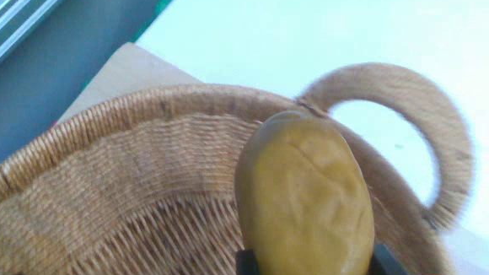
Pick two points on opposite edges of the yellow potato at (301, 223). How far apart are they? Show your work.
Physical span ≈ 4.4 cm
Endpoints: (243, 237), (372, 208)
Span in the image = √((372 − 243)² + (237 − 208)²) = 132 px
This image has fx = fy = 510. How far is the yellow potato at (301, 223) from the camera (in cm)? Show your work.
Distance = focal length × physical span ÷ span in the image = 510 × 4.4 ÷ 132 = 17.0 cm
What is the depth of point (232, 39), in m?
0.398
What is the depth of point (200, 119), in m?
0.313
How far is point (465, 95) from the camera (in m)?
0.390
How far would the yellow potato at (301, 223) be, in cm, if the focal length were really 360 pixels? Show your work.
Distance = focal length × physical span ÷ span in the image = 360 × 4.4 ÷ 132 = 12.0 cm
